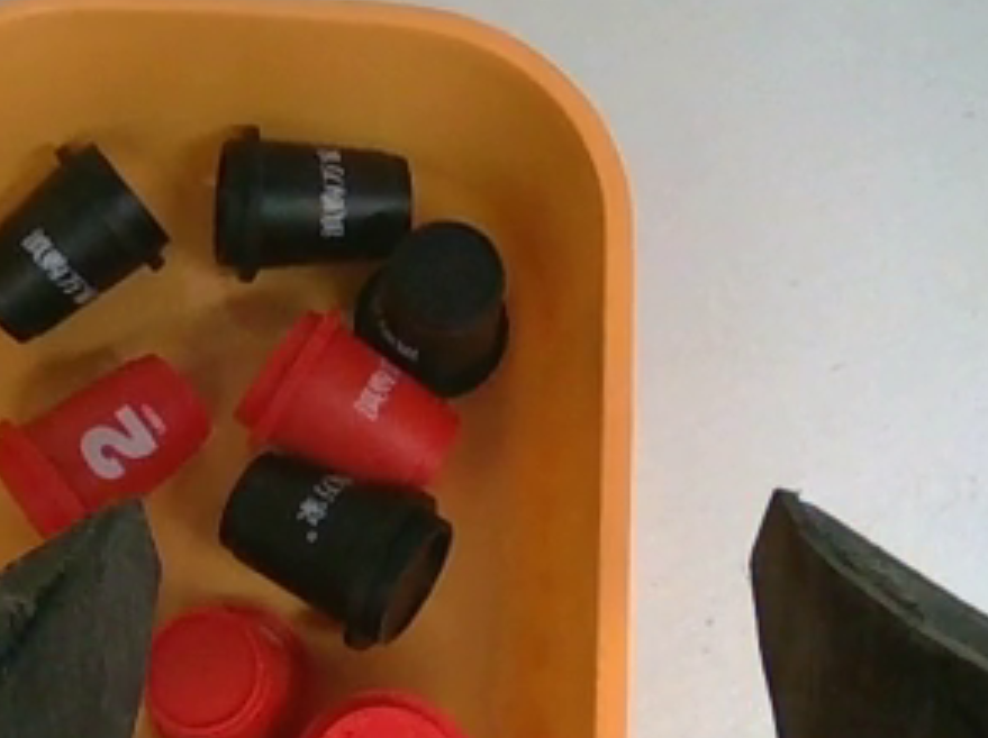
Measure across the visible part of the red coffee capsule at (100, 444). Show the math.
Physical size ≈ 4.3 cm
Edge pixels: (11, 487), (197, 399)
Size in the image = √((197 - 11)² + (487 - 399)²) = 206 px
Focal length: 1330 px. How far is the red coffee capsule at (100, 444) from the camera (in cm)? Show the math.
Distance from the camera = focal length · physical size / size in the image = 1330 · 4.3 / 206 = 27.8 cm
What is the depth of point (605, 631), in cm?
23.4
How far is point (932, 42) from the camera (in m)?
0.35
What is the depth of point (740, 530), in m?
0.31
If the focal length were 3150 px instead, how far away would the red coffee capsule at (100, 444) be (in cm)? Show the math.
Distance from the camera = focal length · physical size / size in the image = 3150 · 4.3 / 206 = 65.8 cm
